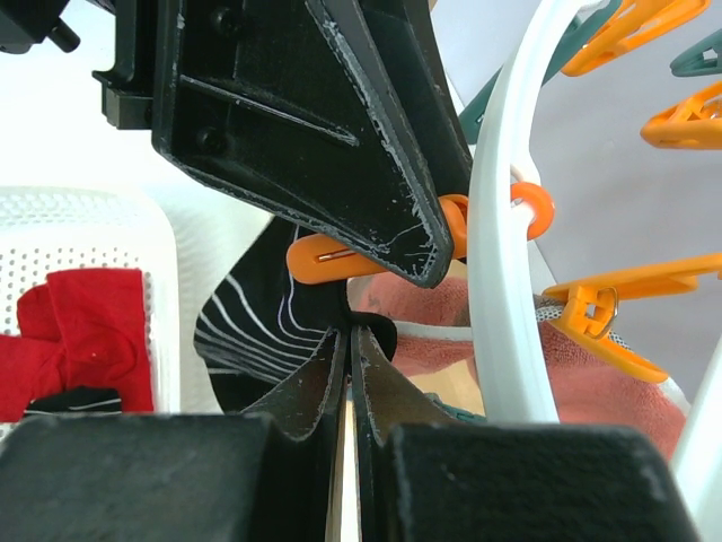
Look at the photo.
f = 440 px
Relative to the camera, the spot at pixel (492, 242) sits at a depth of 9 centimetres.
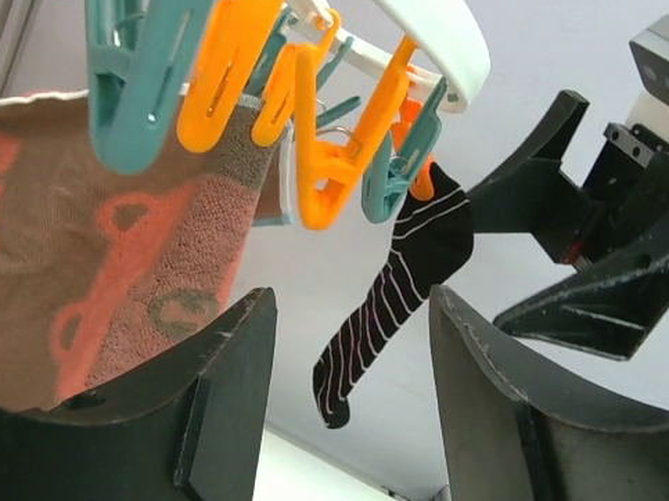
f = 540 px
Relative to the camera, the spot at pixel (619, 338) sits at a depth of 28 centimetres.
